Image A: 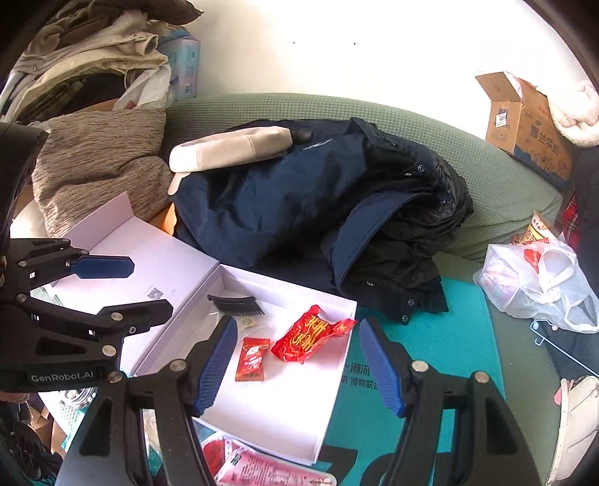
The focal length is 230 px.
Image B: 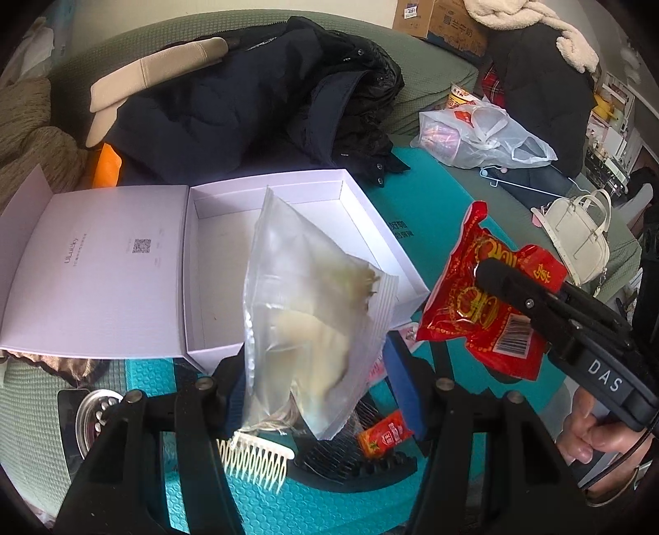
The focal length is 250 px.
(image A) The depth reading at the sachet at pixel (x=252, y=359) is 26 cm.
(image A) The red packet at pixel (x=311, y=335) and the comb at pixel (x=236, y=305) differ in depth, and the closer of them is the red packet.
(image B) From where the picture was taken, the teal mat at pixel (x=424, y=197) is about 47 cm away.
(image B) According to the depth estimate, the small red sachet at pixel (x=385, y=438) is 19 cm from the camera.
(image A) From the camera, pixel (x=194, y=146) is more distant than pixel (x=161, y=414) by 22 cm.
